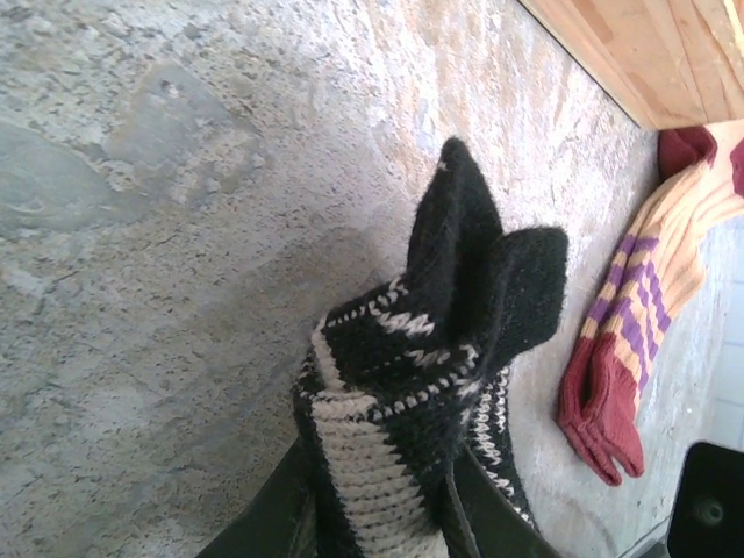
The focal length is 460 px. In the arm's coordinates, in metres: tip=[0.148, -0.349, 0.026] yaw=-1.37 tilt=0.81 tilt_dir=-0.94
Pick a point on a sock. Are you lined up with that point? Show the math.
Sock: at (657, 272)
Going straight down, the gripper lands at: (315, 405)
Offset right in the image ≈ 0.210 m
Offset up in the image ≈ 0.010 m
Image right, in the arm's axes = (cos(yaw), sin(yaw)) = (cos(-1.37), sin(-1.37)) = (0.199, -0.980)
Image up, in the arm's axes = (-sin(yaw), cos(yaw)) = (0.980, 0.199)
Move = offset right * image right + offset up * image up = 0.210 * (0.199, -0.980) + 0.010 * (0.980, 0.199) = (0.052, -0.204) m
Goal = tip + move = (0.148, -0.349) + (0.052, -0.204) = (0.200, -0.553) m
Length of the move = sqrt(0.052^2 + (-0.204)^2) = 0.211 m
Lined up (within 0.02 m)? 0.211 >= 0.02, so no
